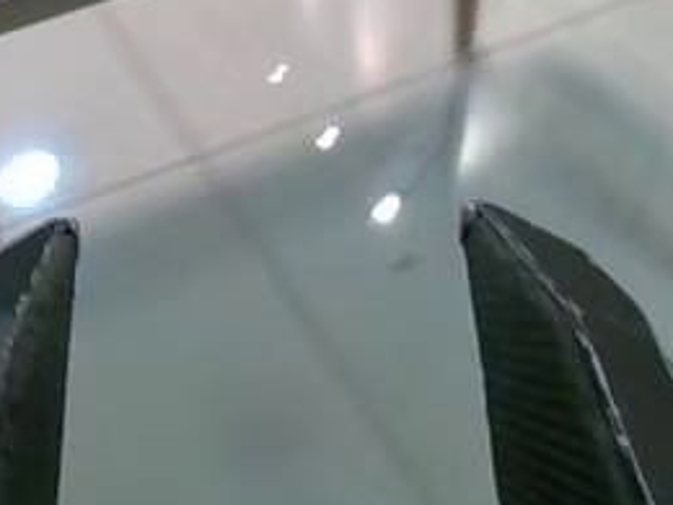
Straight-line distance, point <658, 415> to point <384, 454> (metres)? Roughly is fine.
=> 0.88
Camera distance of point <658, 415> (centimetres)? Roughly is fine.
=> 8
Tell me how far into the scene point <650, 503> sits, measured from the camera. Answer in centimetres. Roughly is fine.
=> 7
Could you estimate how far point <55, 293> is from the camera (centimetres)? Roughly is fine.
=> 10
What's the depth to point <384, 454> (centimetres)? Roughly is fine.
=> 94
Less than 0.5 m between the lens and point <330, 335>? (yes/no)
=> no
